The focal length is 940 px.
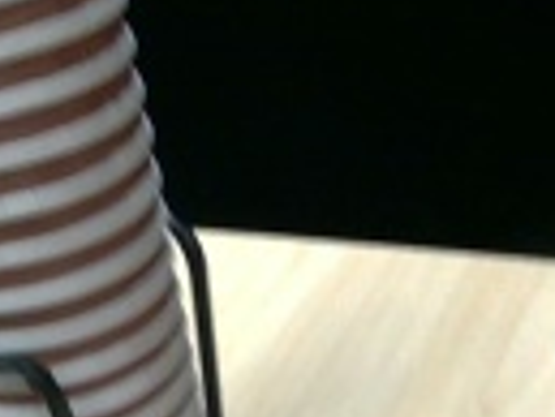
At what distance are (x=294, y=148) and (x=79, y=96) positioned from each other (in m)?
0.741

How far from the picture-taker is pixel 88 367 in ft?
0.896

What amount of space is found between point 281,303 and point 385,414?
0.347 feet

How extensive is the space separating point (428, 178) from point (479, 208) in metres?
0.055

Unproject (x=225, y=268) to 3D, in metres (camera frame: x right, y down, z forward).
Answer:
(-0.031, 0.035, 0.542)

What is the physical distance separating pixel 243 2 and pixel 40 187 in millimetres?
713

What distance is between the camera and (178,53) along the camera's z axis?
986 millimetres

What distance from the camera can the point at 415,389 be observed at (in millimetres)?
428

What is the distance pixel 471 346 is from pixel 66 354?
0.237 m

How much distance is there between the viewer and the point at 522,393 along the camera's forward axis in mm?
418

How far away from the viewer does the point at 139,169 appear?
27.5cm

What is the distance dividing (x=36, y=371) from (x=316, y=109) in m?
0.719

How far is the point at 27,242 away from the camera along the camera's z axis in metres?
0.255

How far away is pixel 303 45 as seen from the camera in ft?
3.060

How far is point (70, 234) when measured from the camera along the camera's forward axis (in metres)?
0.258

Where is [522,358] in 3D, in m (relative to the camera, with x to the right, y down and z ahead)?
(0.107, 0.069, 0.439)

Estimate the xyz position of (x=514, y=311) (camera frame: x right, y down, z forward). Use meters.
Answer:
(0.111, 0.051, 0.473)

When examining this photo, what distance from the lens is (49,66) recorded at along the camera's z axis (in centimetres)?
24.3
